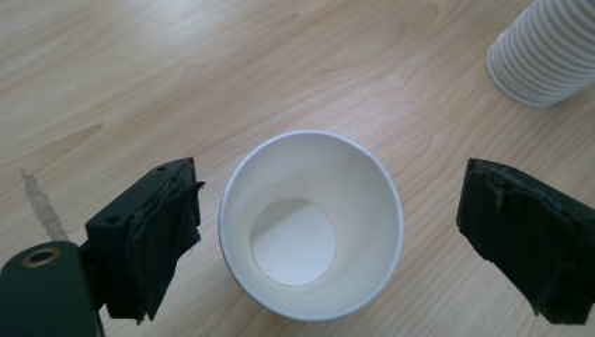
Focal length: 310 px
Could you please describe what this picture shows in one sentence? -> An open white cup, seen from above, sits between two dark gripper fingers on a light wood-grain surface, with a ribbed white object partly visible at the upper right.
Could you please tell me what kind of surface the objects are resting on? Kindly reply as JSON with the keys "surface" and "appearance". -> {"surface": "tabletop", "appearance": "light wood grain"}
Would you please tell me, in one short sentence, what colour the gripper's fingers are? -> The gripper's fingers are black.
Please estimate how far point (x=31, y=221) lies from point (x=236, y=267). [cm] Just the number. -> 15.3
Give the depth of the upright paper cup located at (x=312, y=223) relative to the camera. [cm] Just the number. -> 19.4
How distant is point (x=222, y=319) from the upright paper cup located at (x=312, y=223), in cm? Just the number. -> 7.5
